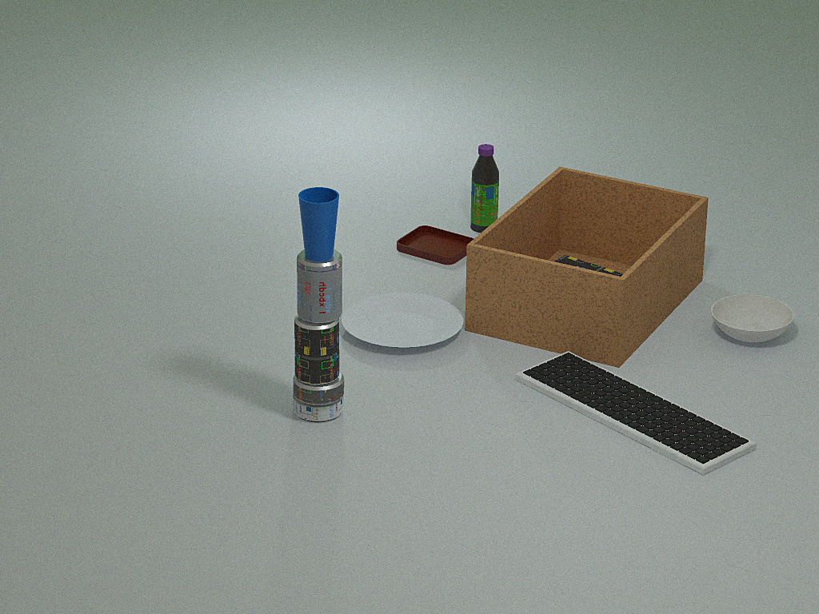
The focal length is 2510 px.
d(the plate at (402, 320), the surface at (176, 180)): 0.78m
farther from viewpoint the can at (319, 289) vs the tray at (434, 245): the tray
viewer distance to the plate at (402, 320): 4.53m
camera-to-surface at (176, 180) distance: 5.10m
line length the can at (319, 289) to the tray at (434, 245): 0.76m
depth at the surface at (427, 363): 4.39m
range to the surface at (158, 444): 4.12m
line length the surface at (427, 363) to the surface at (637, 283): 0.39m
